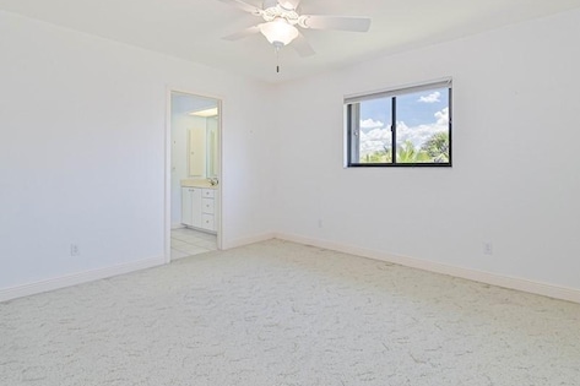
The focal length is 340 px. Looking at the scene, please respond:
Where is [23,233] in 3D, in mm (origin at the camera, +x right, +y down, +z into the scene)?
(-2232, 332, 2912)

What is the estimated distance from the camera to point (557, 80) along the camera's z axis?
272 cm

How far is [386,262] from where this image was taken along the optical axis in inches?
153

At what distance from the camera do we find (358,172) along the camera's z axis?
13.7 feet

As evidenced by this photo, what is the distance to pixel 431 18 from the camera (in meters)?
2.78

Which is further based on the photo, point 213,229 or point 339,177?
point 213,229

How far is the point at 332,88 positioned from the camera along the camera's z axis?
4347mm

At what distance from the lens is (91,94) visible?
128 inches

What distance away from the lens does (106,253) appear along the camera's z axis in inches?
136

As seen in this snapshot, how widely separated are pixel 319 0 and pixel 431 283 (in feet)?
8.59

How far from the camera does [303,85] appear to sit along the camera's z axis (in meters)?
4.70

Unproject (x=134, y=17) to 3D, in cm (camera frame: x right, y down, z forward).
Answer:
(-130, -147, 279)

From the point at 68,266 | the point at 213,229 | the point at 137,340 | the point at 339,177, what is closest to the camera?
the point at 137,340

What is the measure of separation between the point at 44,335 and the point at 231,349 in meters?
1.23

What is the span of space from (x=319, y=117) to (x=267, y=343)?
311 centimetres

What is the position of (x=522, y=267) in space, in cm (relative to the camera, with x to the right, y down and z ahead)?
(204, 65, 299)

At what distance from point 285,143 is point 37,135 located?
9.69 ft

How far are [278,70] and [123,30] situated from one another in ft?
6.06

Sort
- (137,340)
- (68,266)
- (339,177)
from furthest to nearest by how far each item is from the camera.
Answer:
1. (339,177)
2. (68,266)
3. (137,340)

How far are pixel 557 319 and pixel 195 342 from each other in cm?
249

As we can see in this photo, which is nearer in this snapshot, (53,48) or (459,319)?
(459,319)

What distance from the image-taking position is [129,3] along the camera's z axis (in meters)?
2.53
